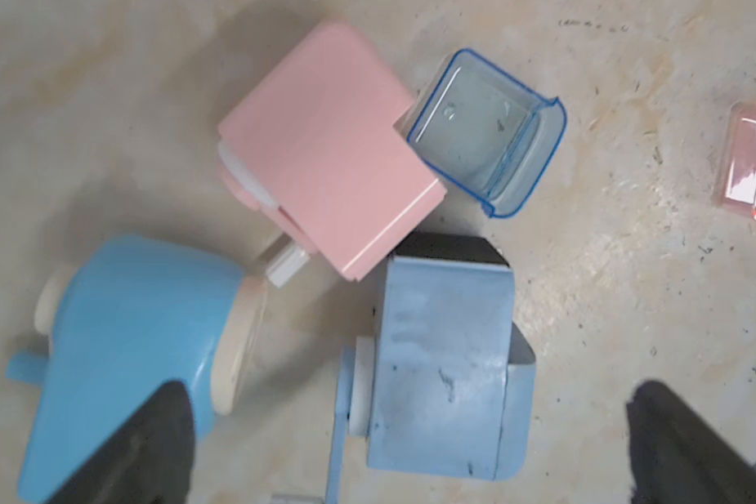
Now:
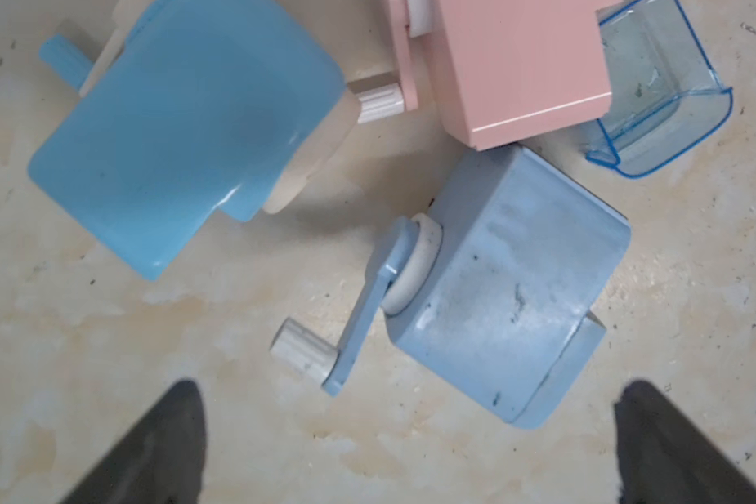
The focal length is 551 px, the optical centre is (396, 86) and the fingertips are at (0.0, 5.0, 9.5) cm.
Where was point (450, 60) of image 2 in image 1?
[299, 226]
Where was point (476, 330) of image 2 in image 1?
[424, 423]
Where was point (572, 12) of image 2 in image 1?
[374, 138]
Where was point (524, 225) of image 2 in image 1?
[421, 320]
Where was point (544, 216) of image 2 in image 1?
[434, 303]
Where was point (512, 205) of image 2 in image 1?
[404, 310]
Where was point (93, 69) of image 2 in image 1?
[48, 369]
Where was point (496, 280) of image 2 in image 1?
[420, 376]
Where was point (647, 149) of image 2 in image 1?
[522, 177]
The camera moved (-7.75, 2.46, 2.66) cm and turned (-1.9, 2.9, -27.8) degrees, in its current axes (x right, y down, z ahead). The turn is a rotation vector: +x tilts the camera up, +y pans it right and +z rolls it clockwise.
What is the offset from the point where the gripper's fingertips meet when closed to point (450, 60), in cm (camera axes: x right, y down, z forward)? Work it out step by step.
In image 1: (299, 226)
Lens distortion: small
With the camera's turn undone = (299, 226) rotated by (1.9, -2.9, 27.8) degrees = (221, 141)
Disparity in x = 221 - 450 = -229 px
Pixels from centre = 221 - 396 = -175 px
Depth = (focal length * move right - pixels from centre * move ahead) / disparity = (551 * (-7.75) - (-175) * 2.66) / (-229) = (-4270.25 - (-465.5)) / (-229) = -3804.75 / (-229) = 16.6 cm
Right of the camera = (x - centre x) * depth / focal length = (450 - 396) * 16.6 / 551 = 1.6 cm
Down from the camera = (y - centre y) * depth / focal length = (60 - 86) * 16.6 / 551 = -0.8 cm
Offset = (right, down, depth) - fingertips = (1.6, -0.8, 16.6) - (0.0, 5.0, 9.5) = (1.6, -5.8, 7.1) cm
Would closing now pinch that exact spot? no
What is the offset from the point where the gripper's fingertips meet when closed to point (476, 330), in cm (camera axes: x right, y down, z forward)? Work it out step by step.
In image 1: (424, 423)
Lens distortion: small
With the camera's turn undone = (424, 423) rotated by (1.9, -2.9, 27.8) degrees = (243, 369)
Disparity in x = 243 - 476 = -233 px
Pixels from centre = 243 - 396 = -153 px
Depth = (focal length * move right - pixels from centre * move ahead) / disparity = (551 * (-7.75) - (-153) * 2.66) / (-233) = (-4270.25 - (-406.98)) / (-233) = -3863.27 / (-233) = 16.6 cm
Right of the camera ~ 2.4 cm
Down from the camera ~ 6.9 cm
Offset = (right, down, depth) - fingertips = (2.4, 6.9, 16.6) - (0.0, 5.0, 9.5) = (2.4, 1.9, 7.1) cm
Would closing now pinch that exact spot? no
